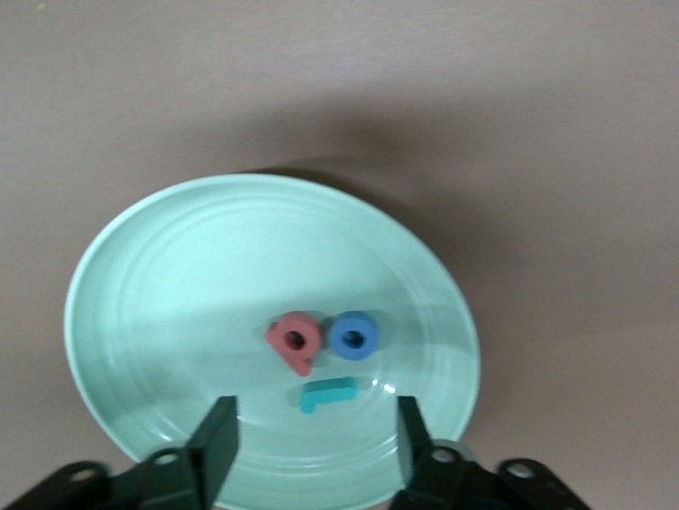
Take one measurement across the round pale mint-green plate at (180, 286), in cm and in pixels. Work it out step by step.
Physical span ≈ 19.1 cm
Opposite edges: (66, 342), (476, 342)
Span in the image = 476 − 66 = 410 px
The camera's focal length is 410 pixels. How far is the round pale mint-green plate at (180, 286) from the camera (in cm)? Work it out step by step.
Depth = focal length × physical span / span in the image = 410 × 19.1 / 410 = 19.1 cm
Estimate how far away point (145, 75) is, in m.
0.173
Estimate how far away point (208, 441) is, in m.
0.124
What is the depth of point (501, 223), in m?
0.190
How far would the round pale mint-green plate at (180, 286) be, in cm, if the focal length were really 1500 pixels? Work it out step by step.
Depth = focal length × physical span / span in the image = 1500 × 19.1 / 410 = 69.9 cm
